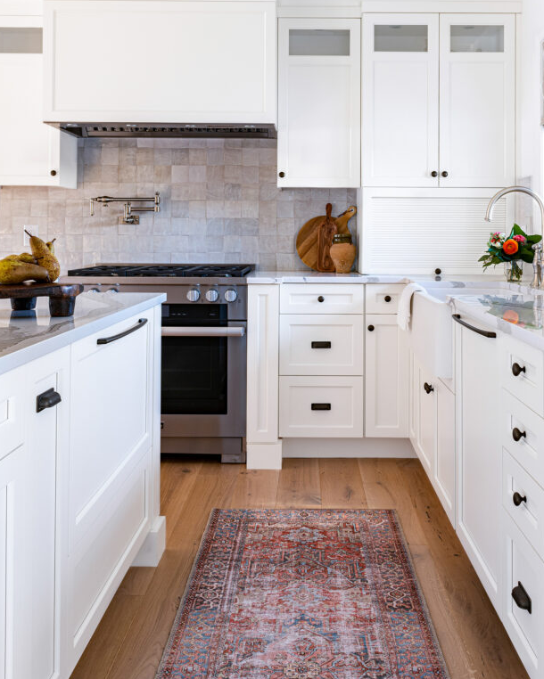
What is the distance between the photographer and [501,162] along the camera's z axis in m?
3.29

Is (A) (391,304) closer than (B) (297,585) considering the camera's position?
No

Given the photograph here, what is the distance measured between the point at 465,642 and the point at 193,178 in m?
2.85

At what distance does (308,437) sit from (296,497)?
1.73ft

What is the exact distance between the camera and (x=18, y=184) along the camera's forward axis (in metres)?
3.54

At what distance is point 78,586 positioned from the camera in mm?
1486

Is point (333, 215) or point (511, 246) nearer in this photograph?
point (511, 246)

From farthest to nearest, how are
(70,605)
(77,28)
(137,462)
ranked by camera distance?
1. (77,28)
2. (137,462)
3. (70,605)

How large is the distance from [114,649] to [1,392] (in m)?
1.03

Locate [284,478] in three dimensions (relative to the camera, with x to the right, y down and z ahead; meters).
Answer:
(0.06, 0.66, 3.11)

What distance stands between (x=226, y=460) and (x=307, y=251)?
1271 millimetres

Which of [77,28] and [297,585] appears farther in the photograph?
[77,28]

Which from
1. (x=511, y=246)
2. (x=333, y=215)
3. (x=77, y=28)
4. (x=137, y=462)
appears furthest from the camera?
(x=333, y=215)

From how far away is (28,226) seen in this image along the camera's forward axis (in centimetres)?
390

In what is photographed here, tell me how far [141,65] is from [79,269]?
3.70 feet

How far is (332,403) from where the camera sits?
3.26 metres

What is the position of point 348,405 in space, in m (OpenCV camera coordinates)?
(0.39, 0.33, 3.26)

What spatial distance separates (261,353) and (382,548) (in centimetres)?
118

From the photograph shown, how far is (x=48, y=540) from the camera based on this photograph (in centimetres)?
129

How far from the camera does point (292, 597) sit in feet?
6.65

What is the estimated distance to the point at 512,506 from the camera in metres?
1.57

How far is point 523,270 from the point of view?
3220 mm

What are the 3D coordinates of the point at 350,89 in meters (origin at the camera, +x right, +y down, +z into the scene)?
(0.42, -1.33, 3.31)
